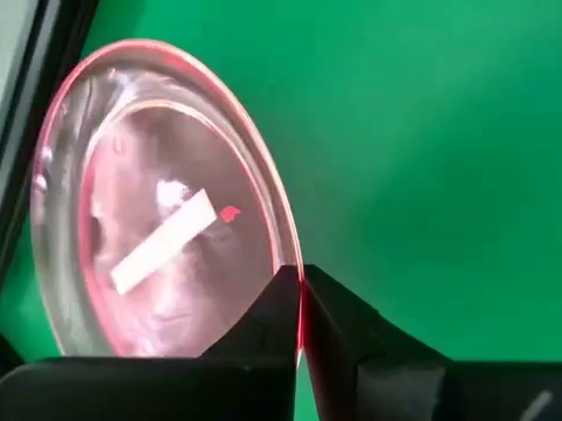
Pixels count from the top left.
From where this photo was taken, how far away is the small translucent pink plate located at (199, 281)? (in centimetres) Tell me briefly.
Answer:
It's about 14.5 cm away.
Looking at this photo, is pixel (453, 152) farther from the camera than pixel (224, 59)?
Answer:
no
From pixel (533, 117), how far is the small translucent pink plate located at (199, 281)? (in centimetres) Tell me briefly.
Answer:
The distance is about 12.0 cm.
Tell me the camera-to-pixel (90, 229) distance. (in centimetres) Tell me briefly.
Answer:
I'd say 16.5 cm.
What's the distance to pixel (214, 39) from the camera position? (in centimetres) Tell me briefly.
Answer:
About 13.9 cm from the camera.
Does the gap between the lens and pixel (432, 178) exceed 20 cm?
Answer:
no
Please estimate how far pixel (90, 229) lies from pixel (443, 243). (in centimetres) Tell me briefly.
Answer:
I get 14.3 cm.
